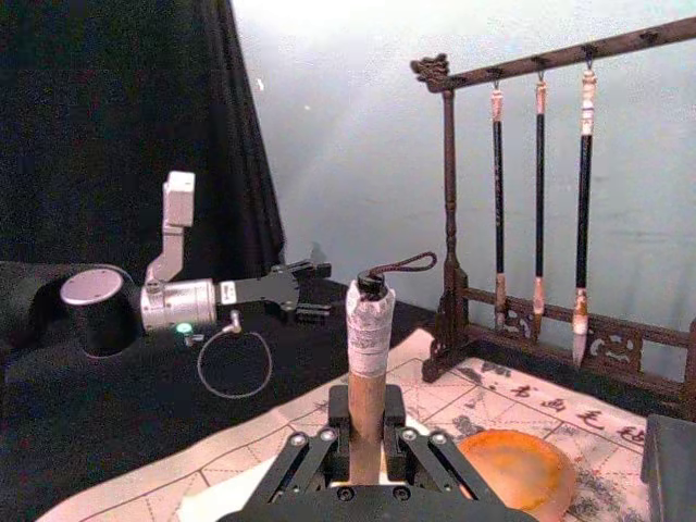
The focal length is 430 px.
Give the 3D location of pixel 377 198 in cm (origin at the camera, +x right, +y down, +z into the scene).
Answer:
(5.9, -11.5, 78.6)

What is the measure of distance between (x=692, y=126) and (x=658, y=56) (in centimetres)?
7.6

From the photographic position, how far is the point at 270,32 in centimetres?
92.6

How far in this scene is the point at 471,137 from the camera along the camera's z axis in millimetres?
598

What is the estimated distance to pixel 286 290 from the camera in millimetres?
504

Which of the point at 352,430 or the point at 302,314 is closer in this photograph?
the point at 352,430

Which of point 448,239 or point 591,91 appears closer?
point 591,91

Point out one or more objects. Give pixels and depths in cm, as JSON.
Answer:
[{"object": "inkstone", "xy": [672, 470], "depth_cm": 27.2}, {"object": "handle", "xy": [367, 327], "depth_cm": 11.9}]

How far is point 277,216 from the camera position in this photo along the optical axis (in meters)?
1.096

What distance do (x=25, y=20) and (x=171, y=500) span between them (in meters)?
0.916

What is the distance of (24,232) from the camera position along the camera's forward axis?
0.833 m

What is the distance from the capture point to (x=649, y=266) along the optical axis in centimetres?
45.9

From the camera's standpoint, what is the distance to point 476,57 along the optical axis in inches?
22.10

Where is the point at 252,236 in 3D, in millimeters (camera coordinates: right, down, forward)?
(-233, -63, 1078)

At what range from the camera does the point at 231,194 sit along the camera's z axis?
1064 mm

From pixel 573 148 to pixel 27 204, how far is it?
3.120ft

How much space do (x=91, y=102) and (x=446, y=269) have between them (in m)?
0.817

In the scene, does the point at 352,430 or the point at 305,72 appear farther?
the point at 305,72
